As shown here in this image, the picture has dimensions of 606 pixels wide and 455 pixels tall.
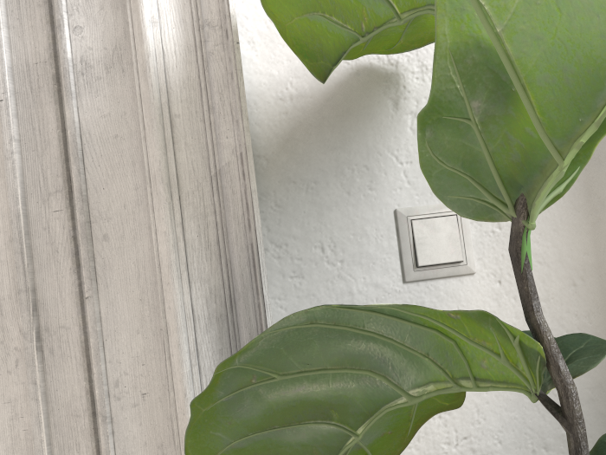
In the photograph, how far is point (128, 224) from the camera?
83 centimetres

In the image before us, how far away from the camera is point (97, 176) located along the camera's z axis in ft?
2.75

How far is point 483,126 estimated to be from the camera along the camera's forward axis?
0.45m

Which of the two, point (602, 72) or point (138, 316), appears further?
point (138, 316)

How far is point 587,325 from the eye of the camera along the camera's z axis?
836mm

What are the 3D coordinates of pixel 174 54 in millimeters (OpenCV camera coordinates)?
(-134, -181, 816)

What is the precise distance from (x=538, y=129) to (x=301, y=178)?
42cm

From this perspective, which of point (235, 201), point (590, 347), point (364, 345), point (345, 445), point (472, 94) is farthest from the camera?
point (235, 201)

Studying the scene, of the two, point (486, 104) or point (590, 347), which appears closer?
point (486, 104)

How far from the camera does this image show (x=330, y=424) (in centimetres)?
62

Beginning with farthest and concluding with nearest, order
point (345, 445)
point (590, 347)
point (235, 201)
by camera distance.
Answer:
point (235, 201), point (345, 445), point (590, 347)

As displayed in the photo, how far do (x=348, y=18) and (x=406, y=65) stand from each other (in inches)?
6.2

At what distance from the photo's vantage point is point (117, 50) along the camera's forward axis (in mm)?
838

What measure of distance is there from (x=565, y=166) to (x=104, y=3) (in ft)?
1.94

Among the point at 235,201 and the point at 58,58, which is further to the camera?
the point at 58,58

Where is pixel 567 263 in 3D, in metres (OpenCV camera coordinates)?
(0.29, 0.04, 0.84)

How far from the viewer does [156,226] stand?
801 mm

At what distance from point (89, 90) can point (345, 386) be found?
45cm

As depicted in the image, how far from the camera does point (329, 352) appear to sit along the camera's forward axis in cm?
59

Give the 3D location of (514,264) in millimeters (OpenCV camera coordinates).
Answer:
(128, 23, 459)

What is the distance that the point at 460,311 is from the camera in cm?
48

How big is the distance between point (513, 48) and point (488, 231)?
0.44 meters

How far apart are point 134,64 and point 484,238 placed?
0.42 meters
